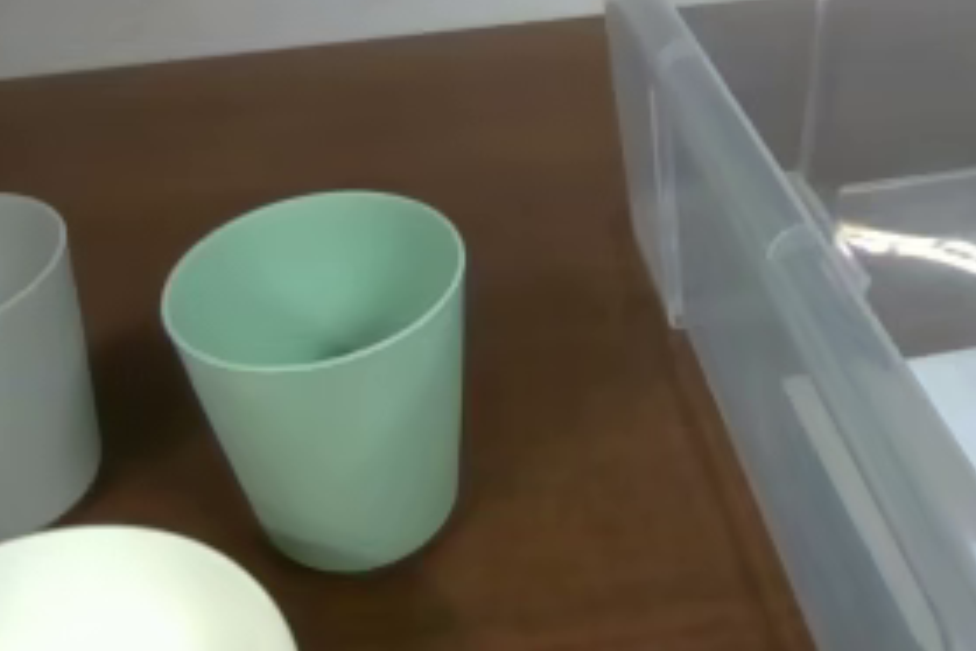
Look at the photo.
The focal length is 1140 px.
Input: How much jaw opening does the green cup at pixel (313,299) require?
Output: 66 millimeters
